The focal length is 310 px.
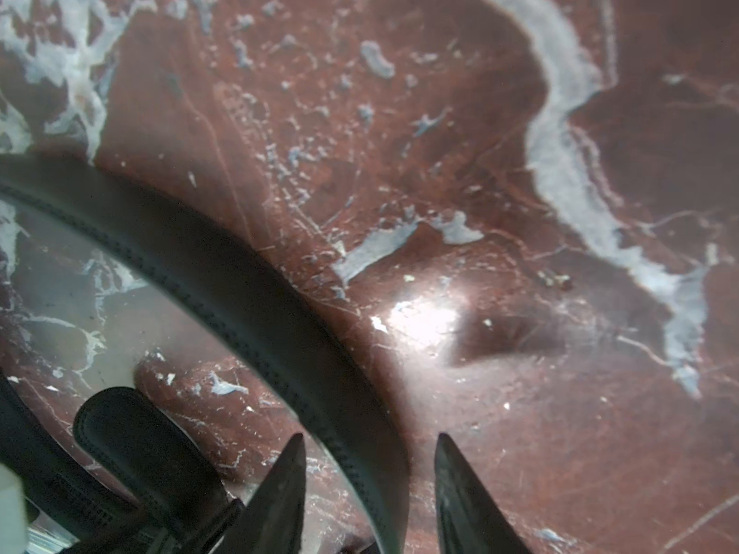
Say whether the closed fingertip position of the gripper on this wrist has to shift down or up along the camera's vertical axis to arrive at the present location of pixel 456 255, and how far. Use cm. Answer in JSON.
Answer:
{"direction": "up", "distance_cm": 5.6}

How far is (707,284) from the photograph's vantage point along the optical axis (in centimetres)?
7.7

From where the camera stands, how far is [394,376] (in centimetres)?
12.2

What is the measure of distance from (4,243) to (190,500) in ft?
0.56

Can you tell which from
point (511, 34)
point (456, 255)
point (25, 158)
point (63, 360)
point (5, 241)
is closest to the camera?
point (511, 34)

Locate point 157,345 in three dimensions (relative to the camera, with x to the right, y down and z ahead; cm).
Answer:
(-11.2, 3.3, 16.4)

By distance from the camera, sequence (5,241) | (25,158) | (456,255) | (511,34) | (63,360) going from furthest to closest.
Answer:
(63,360)
(5,241)
(25,158)
(456,255)
(511,34)

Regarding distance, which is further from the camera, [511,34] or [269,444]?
[269,444]

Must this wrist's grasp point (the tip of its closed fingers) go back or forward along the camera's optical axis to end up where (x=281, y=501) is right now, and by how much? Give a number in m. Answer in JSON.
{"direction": "back", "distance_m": 0.026}

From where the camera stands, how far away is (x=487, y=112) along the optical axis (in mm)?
76

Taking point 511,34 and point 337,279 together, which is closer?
point 511,34

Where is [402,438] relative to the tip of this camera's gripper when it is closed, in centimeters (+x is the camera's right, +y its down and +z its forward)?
(1.4, 1.6, 4.0)

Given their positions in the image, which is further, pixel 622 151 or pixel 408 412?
pixel 408 412

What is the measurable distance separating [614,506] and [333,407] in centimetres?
11.0

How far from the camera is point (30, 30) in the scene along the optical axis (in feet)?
0.35

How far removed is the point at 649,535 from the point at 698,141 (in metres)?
0.13

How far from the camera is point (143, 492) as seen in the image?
0.573 ft

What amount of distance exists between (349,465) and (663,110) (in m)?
0.12

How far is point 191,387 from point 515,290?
17.0 centimetres

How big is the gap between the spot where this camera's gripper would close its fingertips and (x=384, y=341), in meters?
0.03

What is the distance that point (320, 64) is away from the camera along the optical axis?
83mm

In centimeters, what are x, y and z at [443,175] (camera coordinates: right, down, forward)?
(2.0, -2.6, 8.5)

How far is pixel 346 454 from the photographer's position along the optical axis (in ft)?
0.34

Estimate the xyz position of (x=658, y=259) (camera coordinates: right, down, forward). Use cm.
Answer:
(7.2, -0.4, 7.8)

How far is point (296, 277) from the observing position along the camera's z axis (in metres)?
0.12

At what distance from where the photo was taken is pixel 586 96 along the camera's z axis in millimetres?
69

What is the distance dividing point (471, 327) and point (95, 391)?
25.3 centimetres
